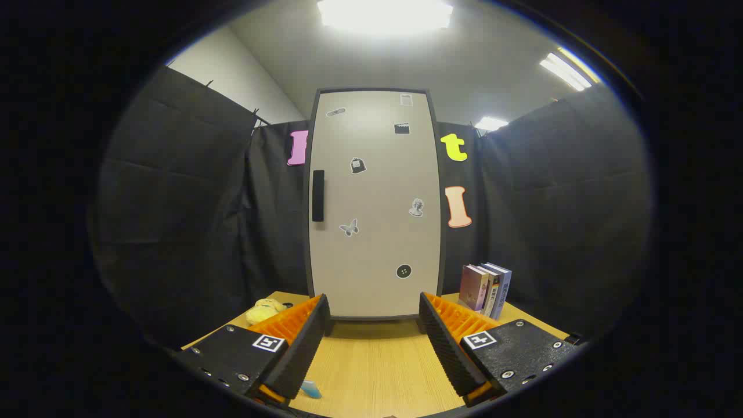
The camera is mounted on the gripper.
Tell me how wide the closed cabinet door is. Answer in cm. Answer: 33.3
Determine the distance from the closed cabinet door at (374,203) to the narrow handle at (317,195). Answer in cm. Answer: 14.0
